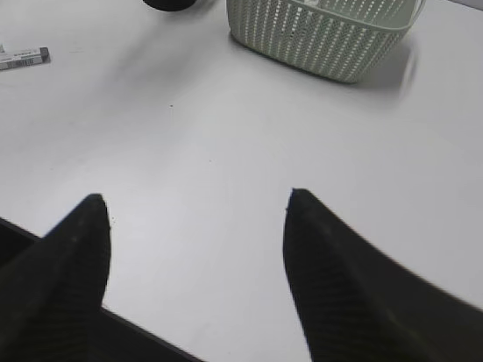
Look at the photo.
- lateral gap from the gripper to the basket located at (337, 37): Right by 0.144 metres.
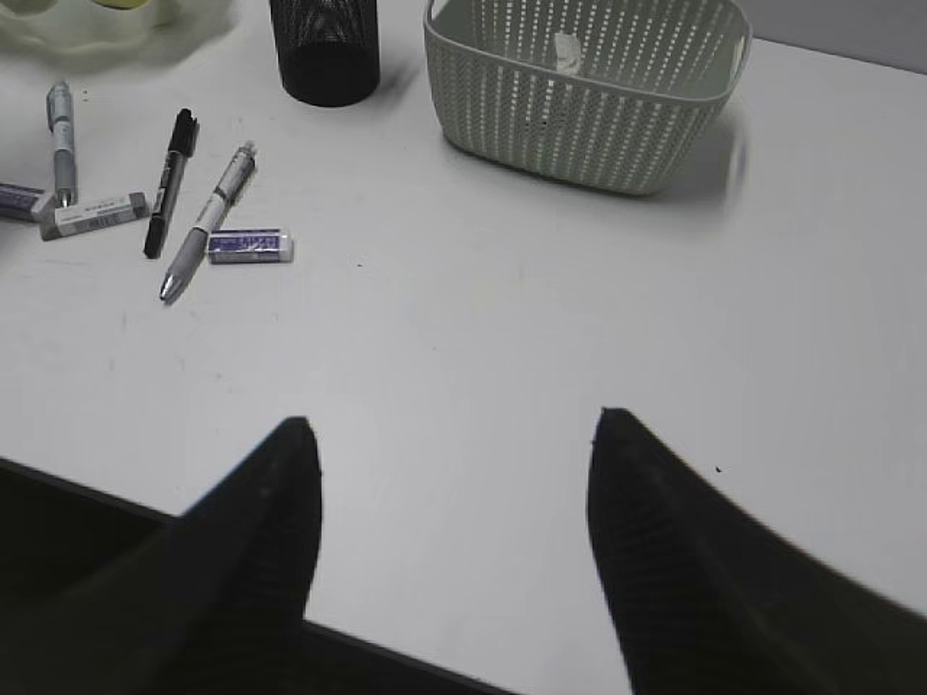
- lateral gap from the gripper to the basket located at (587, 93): Right by 0.083 metres.
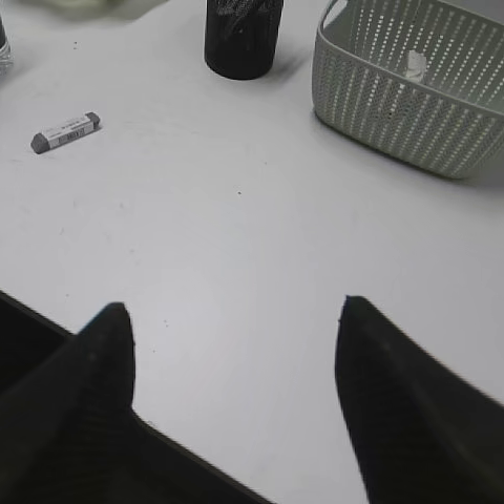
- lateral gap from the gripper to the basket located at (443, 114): Right by 0.173 metres.
